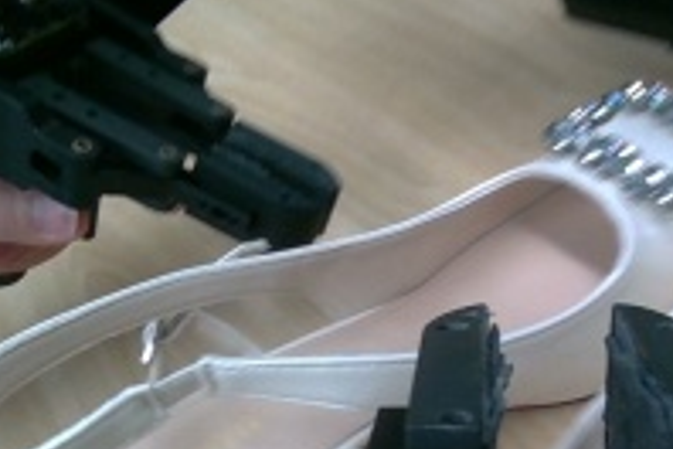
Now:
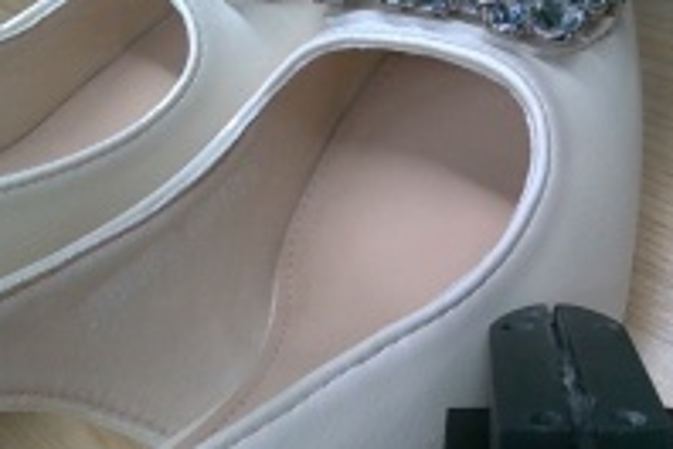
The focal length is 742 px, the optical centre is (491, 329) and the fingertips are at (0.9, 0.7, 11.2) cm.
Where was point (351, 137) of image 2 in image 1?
out of view
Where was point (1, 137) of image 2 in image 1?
[418, 278]
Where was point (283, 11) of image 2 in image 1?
out of view
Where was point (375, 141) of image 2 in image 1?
out of view
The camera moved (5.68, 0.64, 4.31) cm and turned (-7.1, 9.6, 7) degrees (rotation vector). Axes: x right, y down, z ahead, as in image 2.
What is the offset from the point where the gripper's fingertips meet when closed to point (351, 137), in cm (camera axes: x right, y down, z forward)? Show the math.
Match in image 1: out of view, so can't triangulate
Depth by eye: about 16.3 cm
Right of the camera = (x - centre x) * depth / focal length = (351 - 491) * 16.3 / 742 = -3.1 cm
Down from the camera = (y - centre y) * depth / focal length = (137 - 329) * 16.3 / 742 = -4.2 cm
Offset = (right, down, depth) - fingertips = (-3.1, -4.2, 16.3) - (0.9, 0.7, 11.2) = (-4.0, -4.9, 5.1) cm
Is that point where the fingertips would close? no
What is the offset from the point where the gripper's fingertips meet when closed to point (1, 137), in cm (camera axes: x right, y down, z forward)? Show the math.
Match in image 1: (418, 278)
Lens distortion: small
Without the rotation = (418, 278) rotated by (7.1, -9.6, -7) degrees = (275, 199)
Shift in x = 275 - 1 = 274 px
Pixels from centre = 275 - 491 = -216 px
Depth = (focal length * move right - pixels from centre * move ahead) / shift = (742 * 5.68 - (-216) * 4.31) / 274 = (4214.56 - (-930.96)) / 274 = 5145.52 / 274 = 18.8 cm
Right of the camera = (x - centre x) * depth / focal length = (1 - 491) * 18.8 / 742 = -12.4 cm
Down from the camera = (y - centre y) * depth / focal length = (137 - 329) * 18.8 / 742 = -4.9 cm
Offset = (right, down, depth) - fingertips = (-12.4, -4.9, 18.8) - (0.9, 0.7, 11.2) = (-13.3, -5.6, 7.6) cm
Is that point where the fingertips would close? no
